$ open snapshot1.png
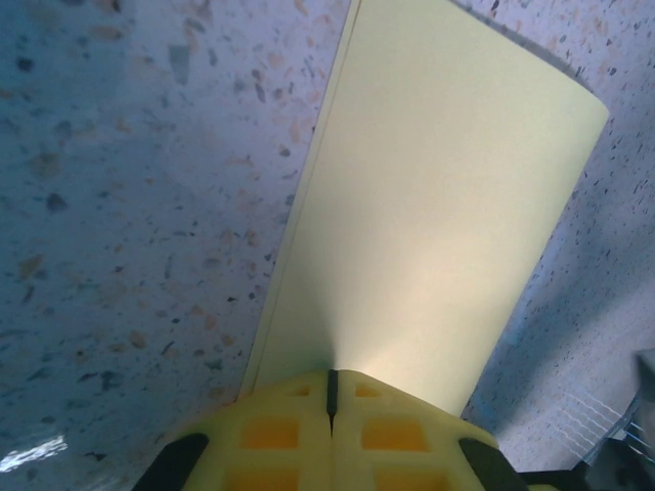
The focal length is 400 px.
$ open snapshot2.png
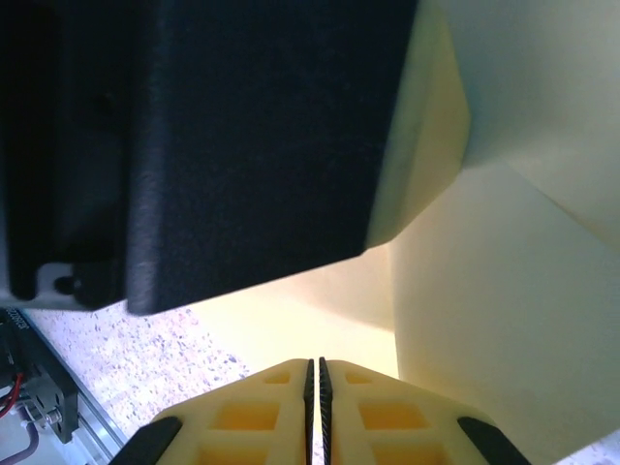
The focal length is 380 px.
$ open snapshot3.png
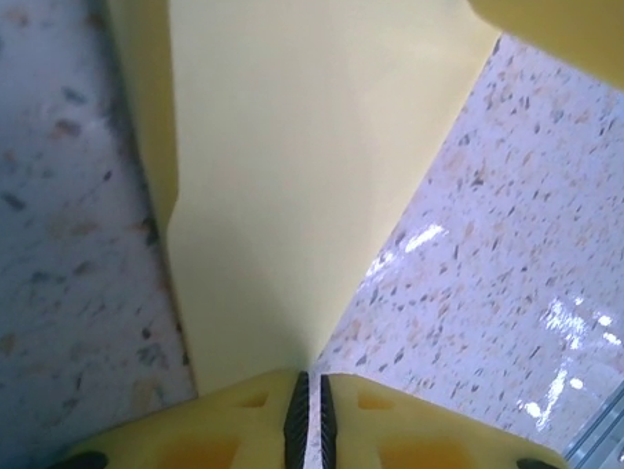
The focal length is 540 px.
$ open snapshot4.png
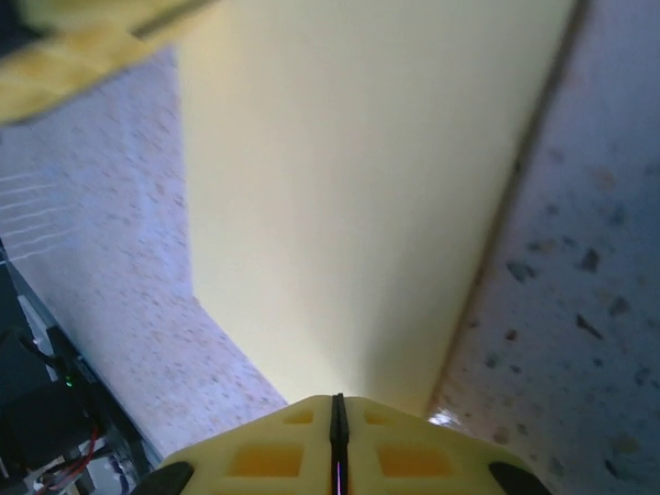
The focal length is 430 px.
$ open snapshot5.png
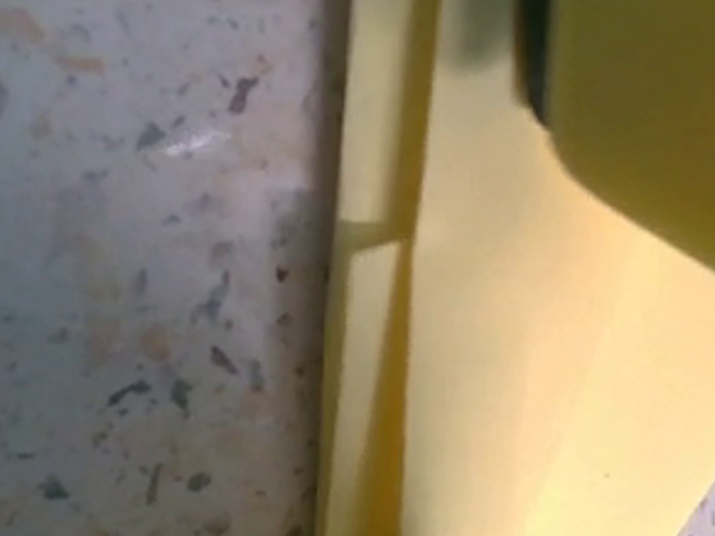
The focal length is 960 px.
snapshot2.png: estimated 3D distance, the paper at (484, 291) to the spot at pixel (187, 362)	14.4 centimeters.
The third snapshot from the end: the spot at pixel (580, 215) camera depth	15.2 centimeters.
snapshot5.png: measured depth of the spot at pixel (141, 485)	6.9 centimeters.
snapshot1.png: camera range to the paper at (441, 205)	9.2 centimeters.
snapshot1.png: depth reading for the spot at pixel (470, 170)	9.3 centimeters.
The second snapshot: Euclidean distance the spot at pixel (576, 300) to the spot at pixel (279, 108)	7.6 centimeters.
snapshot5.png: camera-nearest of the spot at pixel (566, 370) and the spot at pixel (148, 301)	The spot at pixel (148, 301).
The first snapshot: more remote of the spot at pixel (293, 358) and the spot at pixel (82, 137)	The spot at pixel (293, 358).
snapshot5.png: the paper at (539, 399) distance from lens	9.5 centimeters.
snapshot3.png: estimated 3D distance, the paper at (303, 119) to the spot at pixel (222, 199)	1.5 centimeters.
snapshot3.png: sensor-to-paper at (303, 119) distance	6.9 centimeters.
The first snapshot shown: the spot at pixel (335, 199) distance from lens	7.2 centimeters.
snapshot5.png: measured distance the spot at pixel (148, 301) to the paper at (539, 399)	4.5 centimeters.
